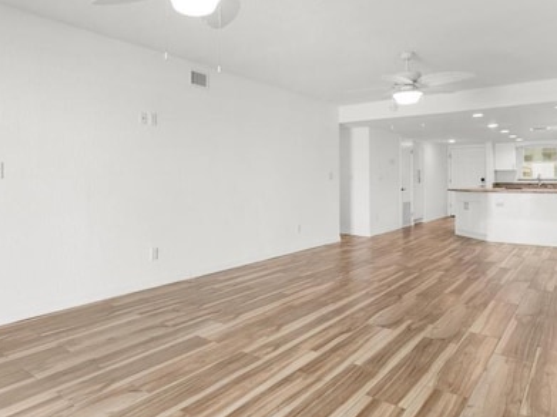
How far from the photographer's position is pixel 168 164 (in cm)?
441

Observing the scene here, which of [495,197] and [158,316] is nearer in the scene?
[158,316]

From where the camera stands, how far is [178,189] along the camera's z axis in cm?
456

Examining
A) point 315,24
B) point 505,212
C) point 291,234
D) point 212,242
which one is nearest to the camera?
point 315,24

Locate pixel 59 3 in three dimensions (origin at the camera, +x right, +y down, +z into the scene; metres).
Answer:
(-1.79, -1.67, 2.94)

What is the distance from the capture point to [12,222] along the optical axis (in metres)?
3.10

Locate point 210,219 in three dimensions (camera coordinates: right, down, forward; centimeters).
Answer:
(-90, 13, 502)

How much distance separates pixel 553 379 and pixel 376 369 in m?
1.00

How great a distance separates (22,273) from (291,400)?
2.51 meters

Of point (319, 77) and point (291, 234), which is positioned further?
point (291, 234)

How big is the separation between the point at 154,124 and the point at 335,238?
4.51 m

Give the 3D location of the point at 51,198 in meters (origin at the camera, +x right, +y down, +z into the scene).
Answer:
(-2.06, -0.09, 3.36)

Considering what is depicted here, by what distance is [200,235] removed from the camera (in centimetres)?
488

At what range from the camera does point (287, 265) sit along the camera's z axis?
5.61 m

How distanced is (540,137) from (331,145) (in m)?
7.26

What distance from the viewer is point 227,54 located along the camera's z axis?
14.6 ft

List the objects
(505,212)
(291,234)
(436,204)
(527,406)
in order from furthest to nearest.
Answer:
(436,204)
(505,212)
(291,234)
(527,406)

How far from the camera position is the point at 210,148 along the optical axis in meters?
4.94

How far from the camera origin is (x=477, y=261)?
20.2 feet

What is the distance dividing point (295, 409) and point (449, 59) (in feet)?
13.8

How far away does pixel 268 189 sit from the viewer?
19.7ft

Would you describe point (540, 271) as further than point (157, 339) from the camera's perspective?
Yes

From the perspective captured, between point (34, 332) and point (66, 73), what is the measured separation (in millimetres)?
2271
